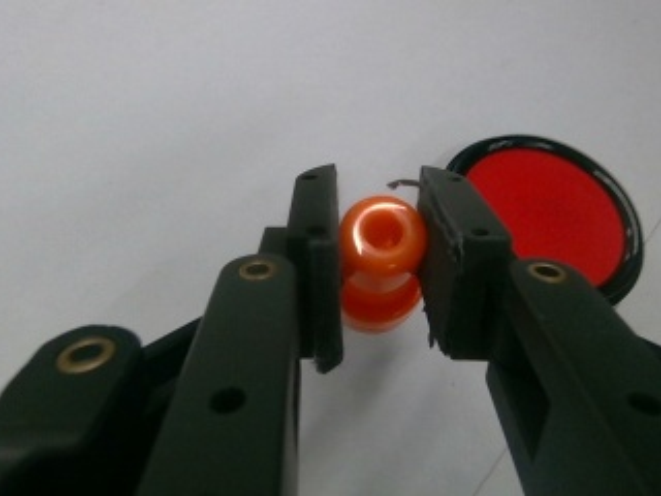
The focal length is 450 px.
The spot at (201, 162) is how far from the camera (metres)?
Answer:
0.155 m
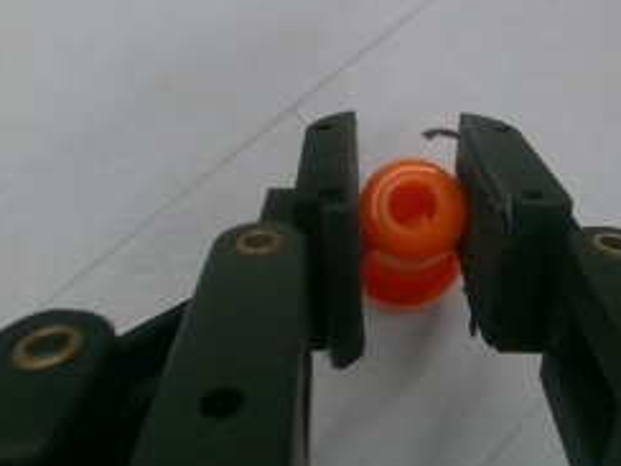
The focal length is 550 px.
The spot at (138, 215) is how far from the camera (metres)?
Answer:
0.132 m
